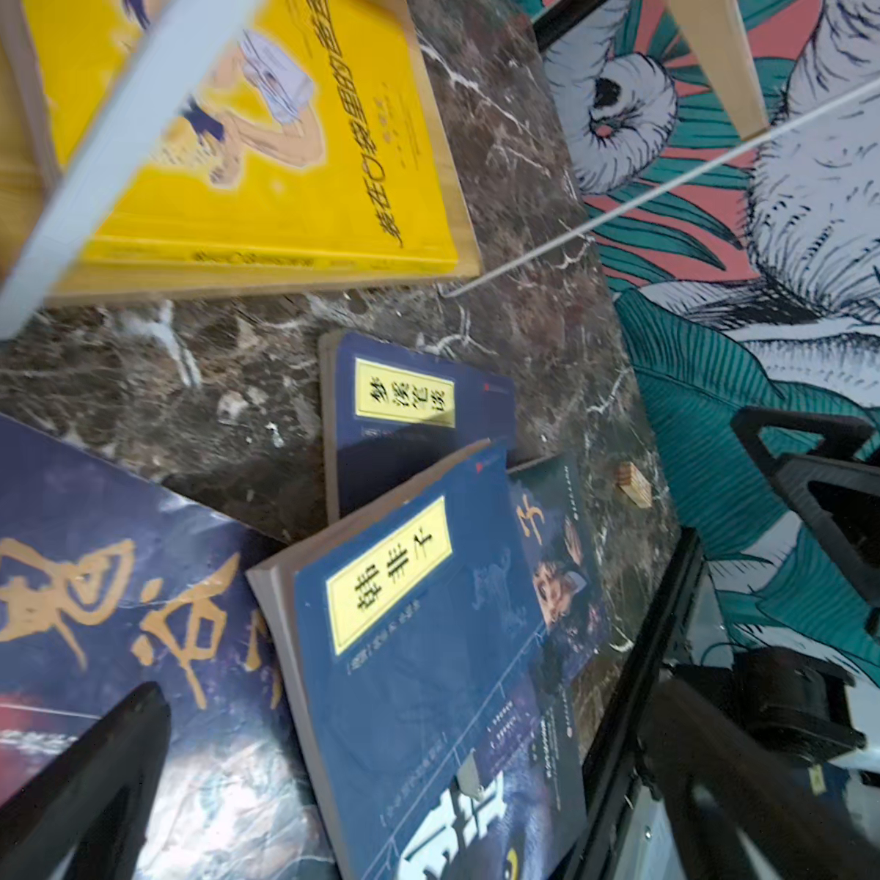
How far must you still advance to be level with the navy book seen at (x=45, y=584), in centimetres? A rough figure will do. 5 cm
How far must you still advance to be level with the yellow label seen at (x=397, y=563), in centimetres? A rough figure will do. 12 cm
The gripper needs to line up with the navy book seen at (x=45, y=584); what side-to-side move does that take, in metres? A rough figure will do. left by 0.10 m
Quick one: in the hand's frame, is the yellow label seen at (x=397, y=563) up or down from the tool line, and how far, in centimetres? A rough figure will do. down by 7 cm
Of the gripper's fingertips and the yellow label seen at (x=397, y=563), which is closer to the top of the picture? the yellow label seen at (x=397, y=563)
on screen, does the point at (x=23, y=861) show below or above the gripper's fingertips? below
